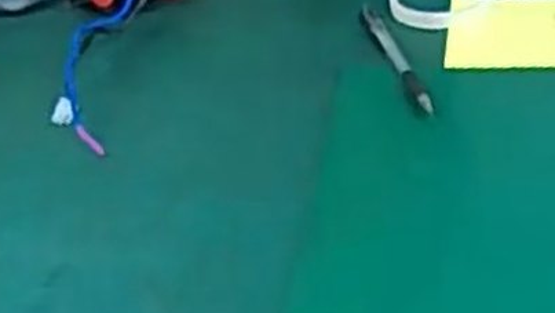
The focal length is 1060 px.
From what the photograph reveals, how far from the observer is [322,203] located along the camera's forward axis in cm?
69.4

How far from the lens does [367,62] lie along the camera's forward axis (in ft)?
2.631

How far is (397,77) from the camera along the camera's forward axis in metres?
0.782

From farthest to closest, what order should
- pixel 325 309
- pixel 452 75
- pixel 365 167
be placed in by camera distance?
pixel 452 75
pixel 365 167
pixel 325 309

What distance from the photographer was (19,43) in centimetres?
89.1

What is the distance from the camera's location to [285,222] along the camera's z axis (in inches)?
26.92

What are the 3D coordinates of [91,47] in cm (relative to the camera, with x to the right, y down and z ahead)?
(-14.7, -8.7, 86.7)

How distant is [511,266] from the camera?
63.3 cm

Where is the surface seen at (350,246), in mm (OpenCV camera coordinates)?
(46, 56, 661)

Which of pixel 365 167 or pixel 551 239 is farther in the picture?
pixel 365 167

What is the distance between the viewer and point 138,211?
71.5cm

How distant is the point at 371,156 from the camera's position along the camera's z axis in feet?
2.363

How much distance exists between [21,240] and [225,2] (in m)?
0.296

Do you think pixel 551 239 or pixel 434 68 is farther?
pixel 434 68

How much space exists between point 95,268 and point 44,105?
0.185m

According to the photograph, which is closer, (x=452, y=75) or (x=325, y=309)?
(x=325, y=309)

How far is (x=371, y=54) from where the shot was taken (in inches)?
31.96

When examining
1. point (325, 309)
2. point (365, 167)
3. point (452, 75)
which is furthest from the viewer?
point (452, 75)

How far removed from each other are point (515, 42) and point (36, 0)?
0.412m

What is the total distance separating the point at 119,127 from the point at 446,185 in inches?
9.72

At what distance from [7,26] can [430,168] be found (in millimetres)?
401

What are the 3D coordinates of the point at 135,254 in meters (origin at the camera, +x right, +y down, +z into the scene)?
(-0.089, 0.062, 0.684)

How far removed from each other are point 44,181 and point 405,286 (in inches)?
10.69
